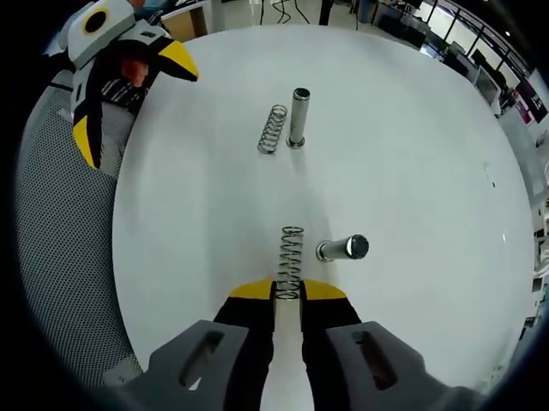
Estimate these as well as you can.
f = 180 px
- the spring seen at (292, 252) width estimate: 1.6 centimetres
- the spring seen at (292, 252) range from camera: 13.0 centimetres
